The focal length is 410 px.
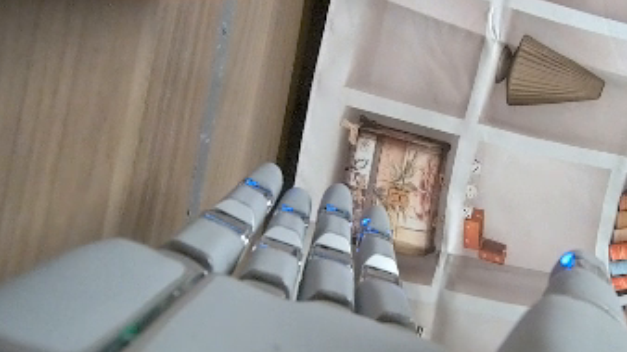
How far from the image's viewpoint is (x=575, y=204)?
450 millimetres

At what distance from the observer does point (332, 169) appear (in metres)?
0.475

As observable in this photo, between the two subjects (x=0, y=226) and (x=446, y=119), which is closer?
(x=0, y=226)

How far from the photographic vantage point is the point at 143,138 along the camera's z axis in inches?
8.21

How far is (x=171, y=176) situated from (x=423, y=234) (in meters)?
0.305

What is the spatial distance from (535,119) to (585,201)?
4.51 inches

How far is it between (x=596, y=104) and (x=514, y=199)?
0.486 feet

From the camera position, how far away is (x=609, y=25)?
1.448 ft

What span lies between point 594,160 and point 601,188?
0.112 ft

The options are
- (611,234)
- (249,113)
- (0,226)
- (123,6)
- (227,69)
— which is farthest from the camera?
(611,234)

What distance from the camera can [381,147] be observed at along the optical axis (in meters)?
0.474

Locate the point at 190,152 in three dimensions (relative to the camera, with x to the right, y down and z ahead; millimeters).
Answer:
(-66, -11, 259)

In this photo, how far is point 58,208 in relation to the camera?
0.163 m

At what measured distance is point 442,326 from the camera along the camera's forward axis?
1.513 feet

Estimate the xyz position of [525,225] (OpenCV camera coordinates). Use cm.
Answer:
(25.9, 5.5, 45.6)

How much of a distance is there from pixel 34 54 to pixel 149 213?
0.098 m

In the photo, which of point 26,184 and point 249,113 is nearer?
point 26,184

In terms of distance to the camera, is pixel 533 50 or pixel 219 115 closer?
pixel 219 115

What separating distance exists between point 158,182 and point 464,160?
1.151 feet

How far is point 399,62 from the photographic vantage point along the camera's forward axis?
469 millimetres

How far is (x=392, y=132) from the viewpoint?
0.474 m

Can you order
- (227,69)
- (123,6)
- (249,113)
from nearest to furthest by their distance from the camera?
(123,6), (227,69), (249,113)

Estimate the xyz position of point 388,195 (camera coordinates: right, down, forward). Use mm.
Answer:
(90, 21, 471)
